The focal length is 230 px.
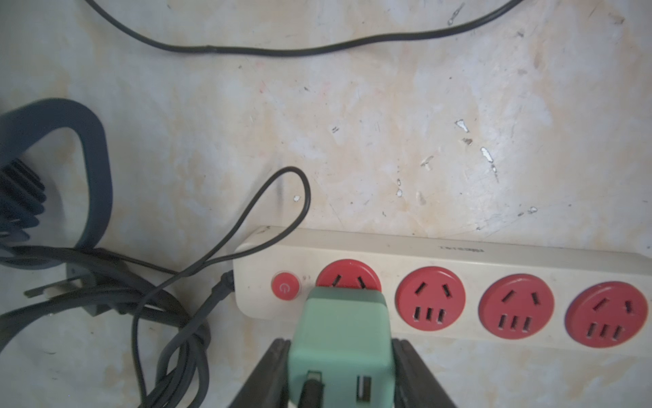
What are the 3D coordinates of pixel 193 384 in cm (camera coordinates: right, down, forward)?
(-10.9, 12.3, 17.7)

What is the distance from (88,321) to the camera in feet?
0.553

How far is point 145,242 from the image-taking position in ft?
0.486

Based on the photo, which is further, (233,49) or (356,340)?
(233,49)

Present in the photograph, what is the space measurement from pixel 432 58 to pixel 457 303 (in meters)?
0.117

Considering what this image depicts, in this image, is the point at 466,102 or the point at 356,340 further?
the point at 466,102

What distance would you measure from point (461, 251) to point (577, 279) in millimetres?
55

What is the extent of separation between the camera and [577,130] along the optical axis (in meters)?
0.119

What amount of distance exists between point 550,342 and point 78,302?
10.37 inches

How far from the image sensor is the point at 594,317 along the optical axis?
116mm

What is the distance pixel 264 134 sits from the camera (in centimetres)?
12.7

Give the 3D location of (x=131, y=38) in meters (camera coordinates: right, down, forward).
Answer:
(-0.105, -0.086, 0.118)

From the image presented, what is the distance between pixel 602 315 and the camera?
0.116m

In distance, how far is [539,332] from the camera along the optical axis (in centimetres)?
12.3

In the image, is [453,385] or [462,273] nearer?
[462,273]

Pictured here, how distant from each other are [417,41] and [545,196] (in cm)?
10.7

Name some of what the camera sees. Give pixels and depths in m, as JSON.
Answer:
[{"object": "green adapter", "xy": [340, 328], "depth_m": 0.088}]

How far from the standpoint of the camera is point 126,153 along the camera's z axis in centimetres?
13.4
